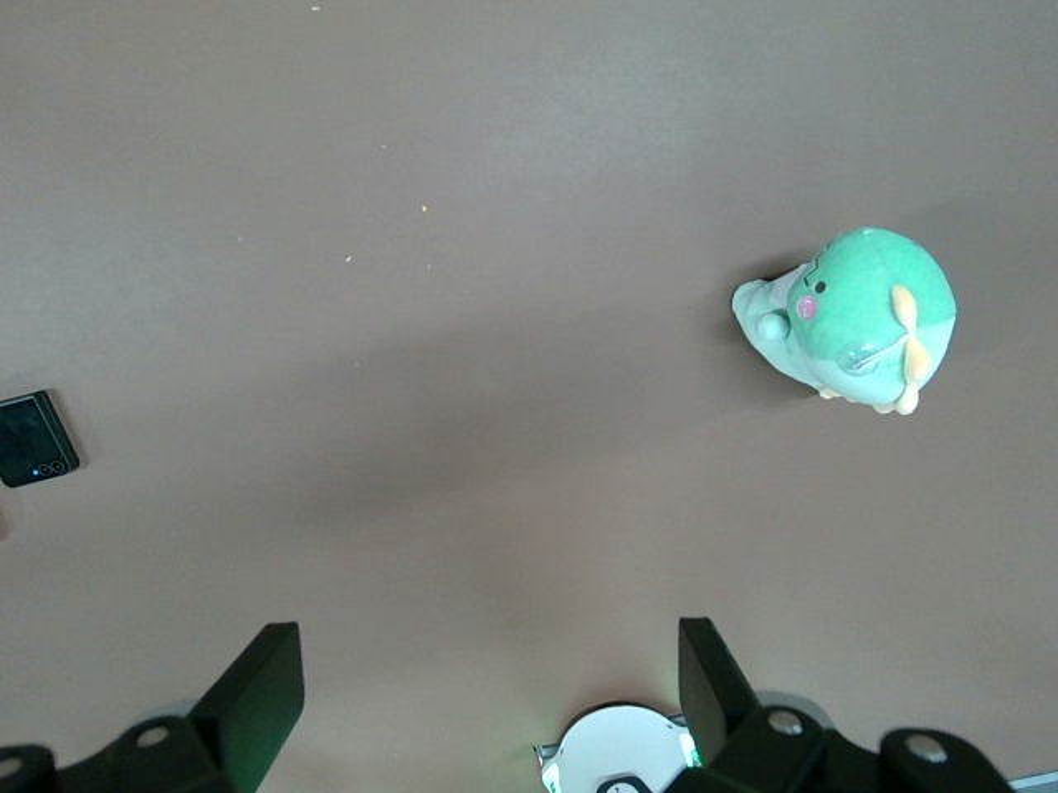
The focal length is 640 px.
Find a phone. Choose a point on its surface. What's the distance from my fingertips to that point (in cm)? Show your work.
Where the fingertips would meet: pixel (490, 631), depth ≈ 16.4 cm
Phone: pixel (38, 453), depth ≈ 61.5 cm
Ahead = object depth − fingertip depth = 61.5 − 16.4 = 45.1 cm
Right of the fingertips ≈ -46.9 cm
Down from the fingertips ≈ -0.7 cm
Straight-line distance = √(ahead² + right² + down²) = √(45.1² + (-46.9)² + (-0.7)²) = 65.1 cm
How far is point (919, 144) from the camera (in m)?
0.551
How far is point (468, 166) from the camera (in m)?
0.556
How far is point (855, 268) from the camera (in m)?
0.422
